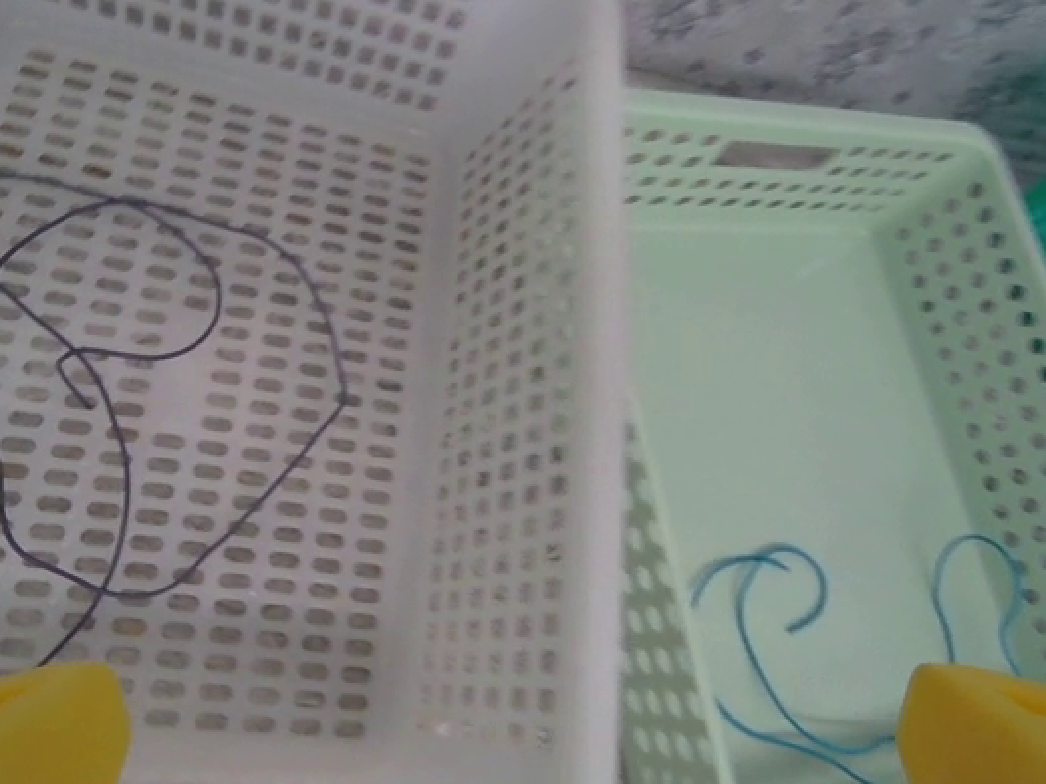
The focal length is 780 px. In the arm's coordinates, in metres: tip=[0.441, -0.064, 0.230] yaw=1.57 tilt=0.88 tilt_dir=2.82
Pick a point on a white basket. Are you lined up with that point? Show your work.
White basket: at (374, 701)
Going straight down, the gripper lands at: (309, 716)
Gap right in the image ≈ 0.023 m
Gap up in the image ≈ 0.005 m
Image right, in the arm's axes = (cos(yaw), sin(yaw)) = (cos(1.57), sin(1.57)) = (0.001, 1.000)
Image up, in the arm's axes = (-sin(yaw), cos(yaw)) = (-1.000, 0.001)
Move = gap right × image right + gap up × image up = 0.023 × (0.001, 1.000) + 0.005 × (-1.000, 0.001) = (-0.005, 0.023) m
Goal = tip + move = (0.441, -0.064) + (-0.005, 0.023) = (0.436, -0.041) m
Length of the move = √((-0.005)² + 0.023²) = 0.024 m
Lined up (within 0.02 m)? 0.024 ≥ 0.02, so no
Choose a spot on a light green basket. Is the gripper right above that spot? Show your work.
Light green basket: at (868, 390)
Going straight down, the gripper lands at: (309, 716)
Gap right in the image ≈ 0.283 m
Gap up in the image ≈ 0.165 m
Image right, in the arm's axes = (cos(yaw), sin(yaw)) = (cos(1.57), sin(1.57)) = (0.001, 1.000)
Image up, in the arm's axes = (-sin(yaw), cos(yaw)) = (-1.000, 0.001)
Move = gap right × image right + gap up × image up = 0.283 × (0.001, 1.000) + 0.165 × (-1.000, 0.001) = (-0.165, 0.283) m
Goal = tip + move = (0.441, -0.064) + (-0.165, 0.283) = (0.276, 0.219) m
Length of the move = √((-0.165)² + 0.283²) = 0.328 m
Lined up (within 0.02 m)? 0.328 ≥ 0.02, so no
